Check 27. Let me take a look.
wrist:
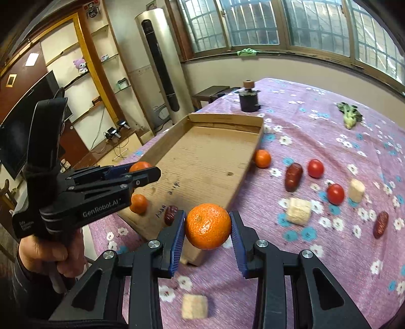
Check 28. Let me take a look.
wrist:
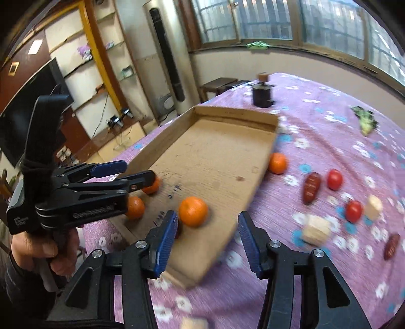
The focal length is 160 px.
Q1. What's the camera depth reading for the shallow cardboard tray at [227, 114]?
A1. 12.5 inches

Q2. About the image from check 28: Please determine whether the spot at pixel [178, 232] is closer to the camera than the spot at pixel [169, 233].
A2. nope

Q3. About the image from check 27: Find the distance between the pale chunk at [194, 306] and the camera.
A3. 4.7 inches

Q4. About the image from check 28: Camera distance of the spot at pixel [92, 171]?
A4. 6.6 inches

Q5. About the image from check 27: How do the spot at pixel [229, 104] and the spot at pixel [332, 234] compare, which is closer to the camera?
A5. the spot at pixel [332, 234]

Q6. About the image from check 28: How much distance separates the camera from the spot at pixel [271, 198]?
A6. 7.8 inches

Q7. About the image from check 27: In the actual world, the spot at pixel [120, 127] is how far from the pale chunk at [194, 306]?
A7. 79.3 inches

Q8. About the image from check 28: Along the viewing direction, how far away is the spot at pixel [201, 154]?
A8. 11.1 inches

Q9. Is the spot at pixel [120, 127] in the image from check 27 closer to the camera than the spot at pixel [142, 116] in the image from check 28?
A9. yep

